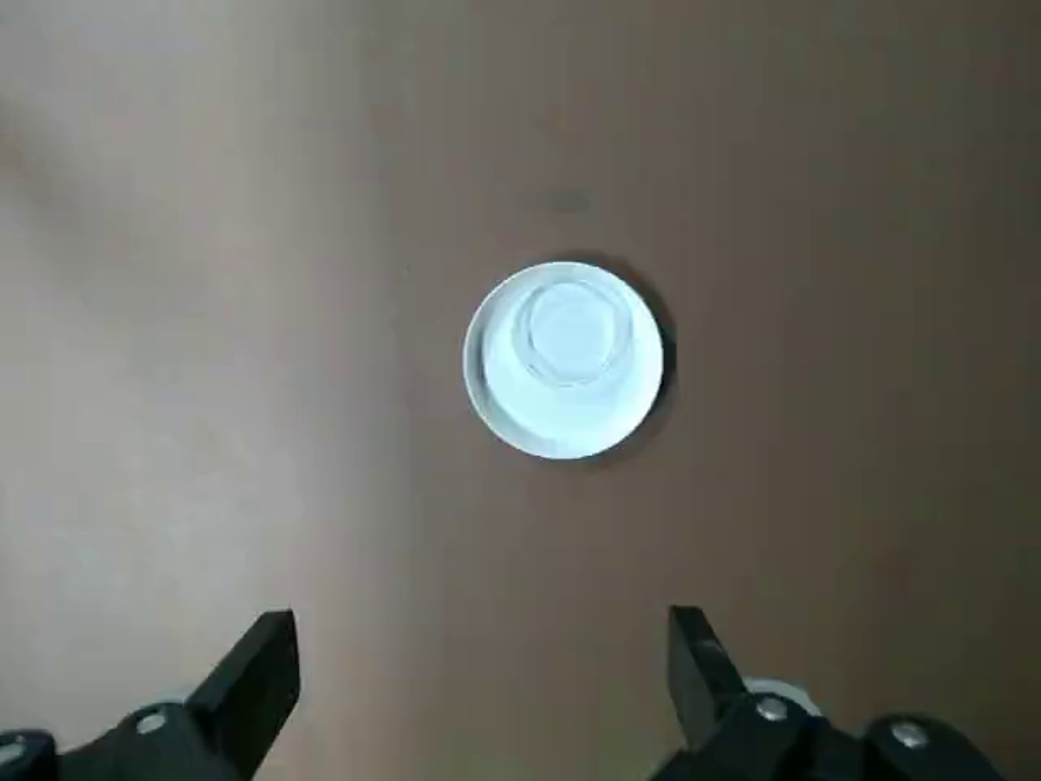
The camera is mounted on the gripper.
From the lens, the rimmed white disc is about 0.602 meters away.
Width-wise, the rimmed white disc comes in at 0.187 meters.
